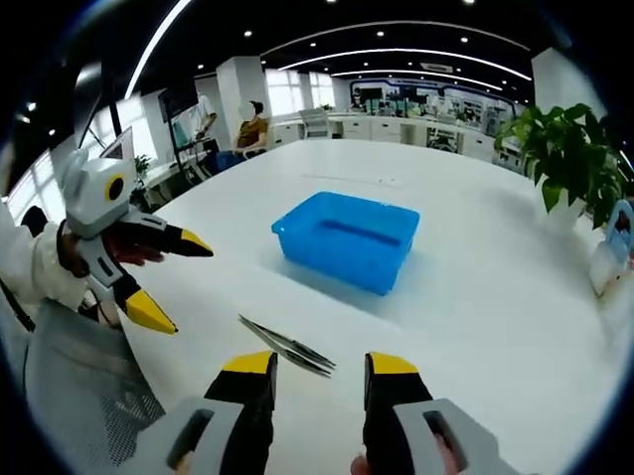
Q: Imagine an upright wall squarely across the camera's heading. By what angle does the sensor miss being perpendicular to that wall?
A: 54°
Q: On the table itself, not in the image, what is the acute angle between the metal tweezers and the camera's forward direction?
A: 52°
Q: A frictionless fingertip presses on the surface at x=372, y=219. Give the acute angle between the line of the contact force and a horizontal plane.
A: 11°
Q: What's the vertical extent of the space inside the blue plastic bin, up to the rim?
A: 0.049 m
